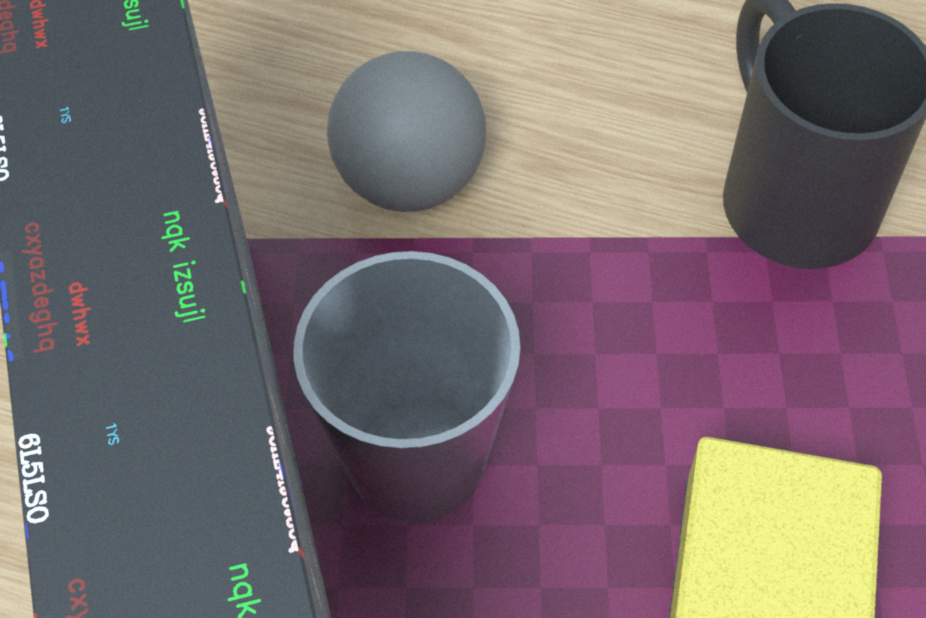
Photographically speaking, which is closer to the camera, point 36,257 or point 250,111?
point 36,257

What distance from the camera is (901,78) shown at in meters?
0.557

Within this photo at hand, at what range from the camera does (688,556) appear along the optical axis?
484 millimetres

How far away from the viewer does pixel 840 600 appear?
0.474 metres

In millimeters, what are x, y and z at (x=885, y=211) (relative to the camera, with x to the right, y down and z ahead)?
(173, -40, 577)

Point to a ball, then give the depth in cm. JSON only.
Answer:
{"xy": [406, 131], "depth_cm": 55.5}

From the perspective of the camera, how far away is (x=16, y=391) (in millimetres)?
323

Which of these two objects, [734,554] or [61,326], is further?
[734,554]

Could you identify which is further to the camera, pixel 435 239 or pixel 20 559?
pixel 435 239

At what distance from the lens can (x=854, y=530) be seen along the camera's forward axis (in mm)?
487

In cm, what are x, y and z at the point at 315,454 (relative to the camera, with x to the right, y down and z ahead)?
(-5.7, 5.6, 54.5)

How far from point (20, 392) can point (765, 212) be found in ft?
1.110

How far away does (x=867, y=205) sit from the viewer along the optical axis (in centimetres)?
55.5

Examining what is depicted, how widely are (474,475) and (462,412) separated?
4.2 centimetres

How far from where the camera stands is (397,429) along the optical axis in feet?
1.791

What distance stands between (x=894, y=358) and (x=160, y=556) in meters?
0.357

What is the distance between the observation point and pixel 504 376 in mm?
476

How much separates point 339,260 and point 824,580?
0.779 ft
